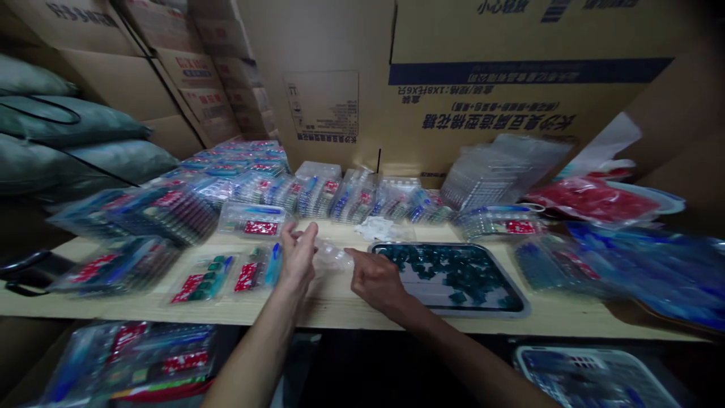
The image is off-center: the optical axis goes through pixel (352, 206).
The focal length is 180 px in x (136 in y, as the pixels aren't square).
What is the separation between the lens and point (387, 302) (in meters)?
0.256

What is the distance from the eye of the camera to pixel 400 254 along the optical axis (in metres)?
0.462

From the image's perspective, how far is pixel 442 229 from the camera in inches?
21.80

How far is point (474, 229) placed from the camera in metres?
0.464

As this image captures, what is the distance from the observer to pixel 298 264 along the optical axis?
27.8 centimetres

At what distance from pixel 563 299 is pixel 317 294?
1.629ft

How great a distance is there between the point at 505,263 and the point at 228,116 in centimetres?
229.0

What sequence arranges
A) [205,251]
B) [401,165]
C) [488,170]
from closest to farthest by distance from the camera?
[488,170], [205,251], [401,165]

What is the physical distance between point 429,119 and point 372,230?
48.3cm

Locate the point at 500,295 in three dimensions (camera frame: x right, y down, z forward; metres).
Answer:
(0.311, 0.248, 0.378)

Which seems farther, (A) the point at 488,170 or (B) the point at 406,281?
(A) the point at 488,170

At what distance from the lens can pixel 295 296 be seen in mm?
268

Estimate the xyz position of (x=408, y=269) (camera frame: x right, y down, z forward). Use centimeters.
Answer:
(13.6, 20.2, 43.4)

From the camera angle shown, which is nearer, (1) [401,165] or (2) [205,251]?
(2) [205,251]

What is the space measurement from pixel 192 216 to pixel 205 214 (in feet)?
0.162

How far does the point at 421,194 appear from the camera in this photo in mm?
575

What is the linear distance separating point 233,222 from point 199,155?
2.356 feet

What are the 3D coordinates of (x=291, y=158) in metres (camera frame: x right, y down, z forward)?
(-0.269, -0.279, 0.797)

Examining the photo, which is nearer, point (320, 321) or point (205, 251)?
point (320, 321)

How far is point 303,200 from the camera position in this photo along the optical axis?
0.540 meters

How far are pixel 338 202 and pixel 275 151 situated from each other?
0.634 metres

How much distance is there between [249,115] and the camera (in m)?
1.830

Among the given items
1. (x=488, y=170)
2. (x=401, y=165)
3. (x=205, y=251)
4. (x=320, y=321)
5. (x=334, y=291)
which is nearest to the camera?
(x=320, y=321)
